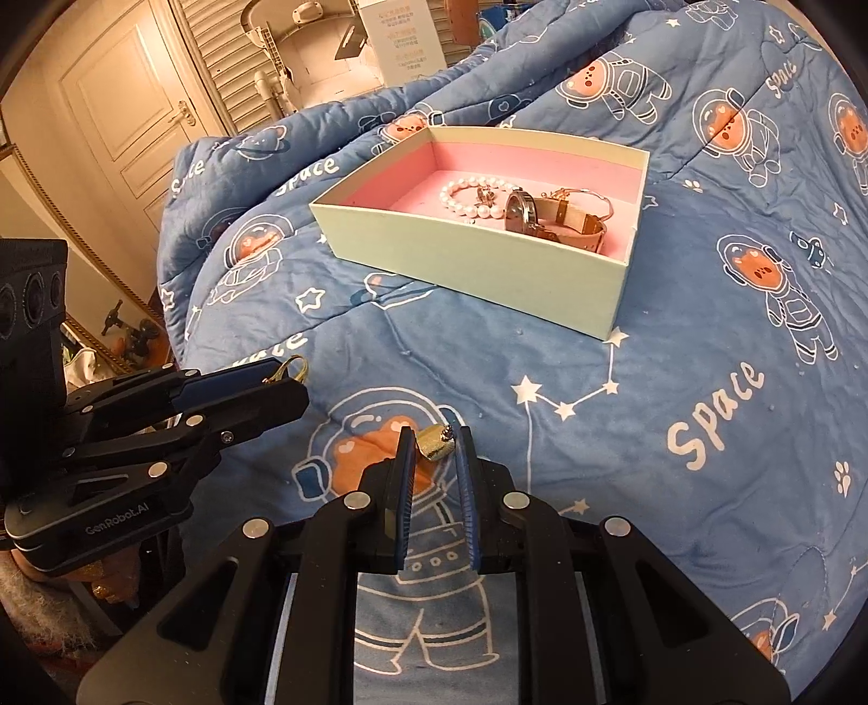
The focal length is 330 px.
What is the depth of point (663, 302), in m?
0.15
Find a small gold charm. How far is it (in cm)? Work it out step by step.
Pixel: (435, 441)
Opposite edges: (430, 426), (441, 459)
Size in the image = √((441 − 430)² + (459 − 426)²) = 35 px
True size ≈ 1.4 cm
Depth = focal length × true size / size in the image = 330 × 1.4 / 35 = 13.2 cm
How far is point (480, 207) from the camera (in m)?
0.23
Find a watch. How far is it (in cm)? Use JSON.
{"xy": [525, 211], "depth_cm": 16.8}
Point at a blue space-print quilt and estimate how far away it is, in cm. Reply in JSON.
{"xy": [715, 422], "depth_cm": 10.6}
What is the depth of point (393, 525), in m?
0.07
